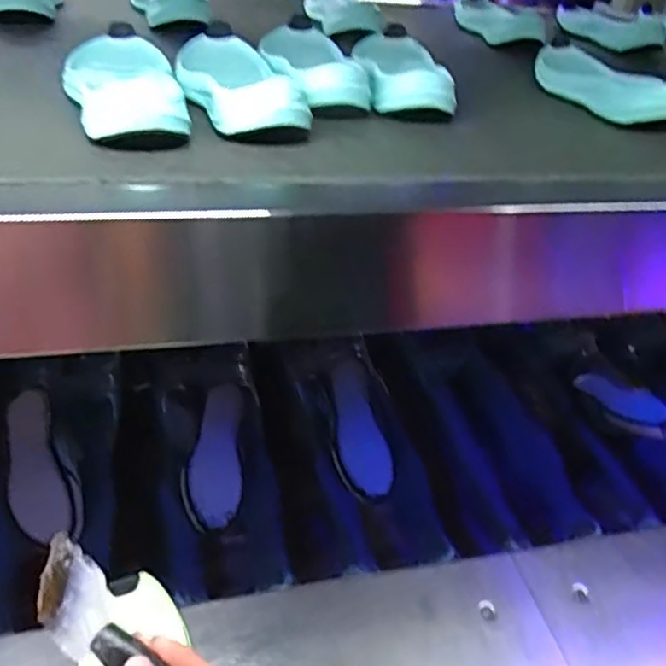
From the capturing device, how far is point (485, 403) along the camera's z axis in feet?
3.238

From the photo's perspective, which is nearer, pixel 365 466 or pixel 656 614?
pixel 656 614

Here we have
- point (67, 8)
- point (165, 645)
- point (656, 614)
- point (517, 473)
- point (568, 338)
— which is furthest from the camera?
point (568, 338)

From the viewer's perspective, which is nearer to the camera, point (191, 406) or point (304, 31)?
point (304, 31)

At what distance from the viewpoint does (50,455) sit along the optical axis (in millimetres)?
785

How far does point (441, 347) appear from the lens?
101.7cm

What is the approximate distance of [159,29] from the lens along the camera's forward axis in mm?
759

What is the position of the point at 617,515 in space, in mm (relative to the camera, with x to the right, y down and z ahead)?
(430, 275, 996)

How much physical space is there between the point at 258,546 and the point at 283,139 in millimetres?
578

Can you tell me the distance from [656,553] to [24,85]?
803 mm

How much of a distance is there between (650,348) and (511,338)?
10.05 inches

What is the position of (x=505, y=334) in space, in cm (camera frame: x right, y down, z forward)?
(29.0, 0.2, 111.2)

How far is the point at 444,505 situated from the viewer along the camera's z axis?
96.0 centimetres

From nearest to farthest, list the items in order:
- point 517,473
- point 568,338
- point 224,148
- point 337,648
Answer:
1. point 224,148
2. point 337,648
3. point 517,473
4. point 568,338

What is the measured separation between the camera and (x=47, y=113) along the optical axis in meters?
0.549

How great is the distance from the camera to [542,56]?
0.760 m

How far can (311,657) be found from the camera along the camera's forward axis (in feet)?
1.975

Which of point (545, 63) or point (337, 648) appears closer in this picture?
point (337, 648)

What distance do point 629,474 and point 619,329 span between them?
283 millimetres

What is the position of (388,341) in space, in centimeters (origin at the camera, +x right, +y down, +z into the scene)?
(8.7, 1.3, 102.7)

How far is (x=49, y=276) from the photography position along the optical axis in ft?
1.768

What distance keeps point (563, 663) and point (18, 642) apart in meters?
0.510
